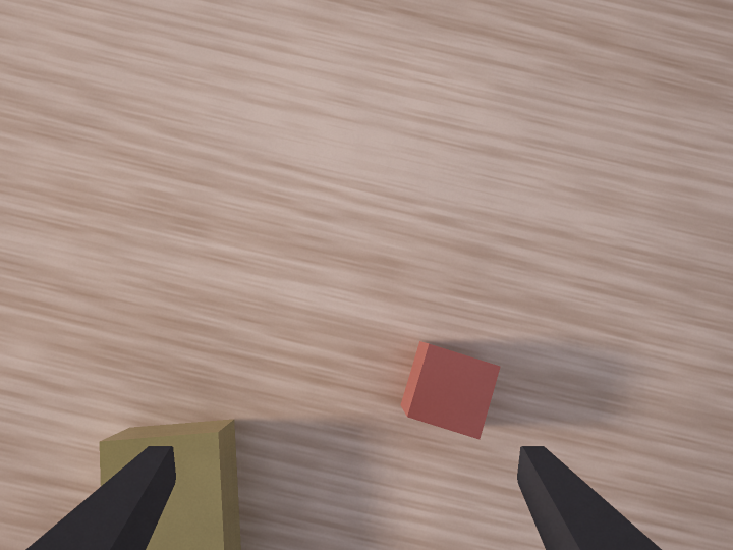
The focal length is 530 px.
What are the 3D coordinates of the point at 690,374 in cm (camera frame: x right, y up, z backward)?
(15.1, -4.6, -24.8)

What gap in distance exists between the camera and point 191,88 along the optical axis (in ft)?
0.83

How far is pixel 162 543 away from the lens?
20.8cm

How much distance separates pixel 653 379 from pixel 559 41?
0.552ft

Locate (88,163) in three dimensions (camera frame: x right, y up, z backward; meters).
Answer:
(-0.131, 0.052, -0.250)

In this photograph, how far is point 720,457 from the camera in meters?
0.24

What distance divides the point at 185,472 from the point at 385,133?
17.2 cm

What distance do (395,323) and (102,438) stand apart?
142 mm

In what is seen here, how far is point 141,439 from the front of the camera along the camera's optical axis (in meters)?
0.21

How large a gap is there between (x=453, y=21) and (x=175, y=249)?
0.17 meters

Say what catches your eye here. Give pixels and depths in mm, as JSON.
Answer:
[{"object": "block", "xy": [449, 390], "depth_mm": 215}]

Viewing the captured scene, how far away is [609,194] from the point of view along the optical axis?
255mm

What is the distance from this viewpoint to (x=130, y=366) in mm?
242

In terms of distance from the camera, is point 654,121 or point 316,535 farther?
point 654,121

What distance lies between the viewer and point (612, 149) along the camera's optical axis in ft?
0.84

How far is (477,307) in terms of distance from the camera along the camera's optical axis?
0.815 feet
